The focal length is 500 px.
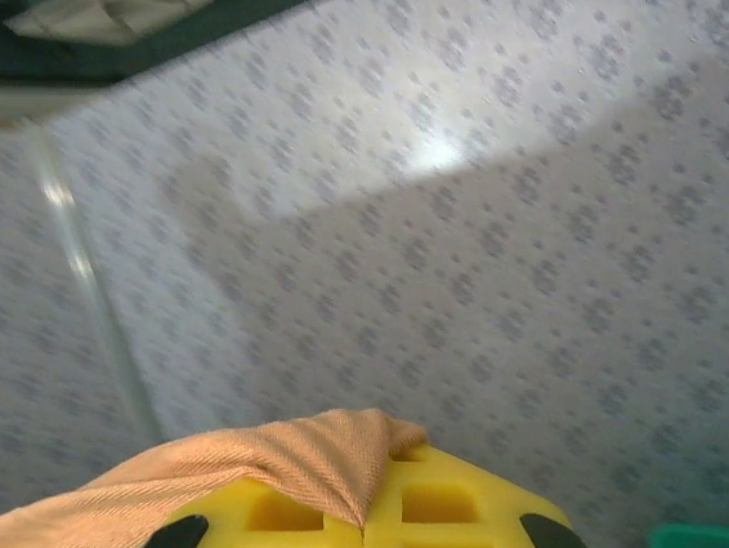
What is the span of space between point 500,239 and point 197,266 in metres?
0.529

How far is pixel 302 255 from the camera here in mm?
818

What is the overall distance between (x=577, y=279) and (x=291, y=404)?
539mm

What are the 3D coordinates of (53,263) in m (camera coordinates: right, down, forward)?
(-0.585, -0.019, 0.930)

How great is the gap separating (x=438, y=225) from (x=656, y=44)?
0.333 meters

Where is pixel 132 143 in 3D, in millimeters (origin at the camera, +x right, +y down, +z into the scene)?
(-405, -226, 862)

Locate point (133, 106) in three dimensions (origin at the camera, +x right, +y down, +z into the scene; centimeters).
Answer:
(-39.2, -28.4, 83.8)

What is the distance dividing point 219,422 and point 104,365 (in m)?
0.257

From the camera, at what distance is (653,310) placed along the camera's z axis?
2.154ft

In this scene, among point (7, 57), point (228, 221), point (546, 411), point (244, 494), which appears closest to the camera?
point (244, 494)

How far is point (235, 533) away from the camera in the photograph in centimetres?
6.1

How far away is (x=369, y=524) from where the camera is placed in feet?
0.204

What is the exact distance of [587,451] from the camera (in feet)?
2.462

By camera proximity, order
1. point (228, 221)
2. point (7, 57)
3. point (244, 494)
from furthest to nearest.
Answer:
1. point (7, 57)
2. point (228, 221)
3. point (244, 494)

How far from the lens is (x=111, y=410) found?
1001 mm

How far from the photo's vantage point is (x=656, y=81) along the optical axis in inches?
22.80

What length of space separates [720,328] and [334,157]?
0.561m

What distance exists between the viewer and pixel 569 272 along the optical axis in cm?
68.0

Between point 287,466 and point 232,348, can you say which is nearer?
point 287,466

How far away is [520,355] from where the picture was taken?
2.429 feet

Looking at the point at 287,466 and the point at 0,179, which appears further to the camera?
the point at 0,179

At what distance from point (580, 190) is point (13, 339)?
3.042 feet

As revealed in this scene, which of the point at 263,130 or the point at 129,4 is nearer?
the point at 263,130
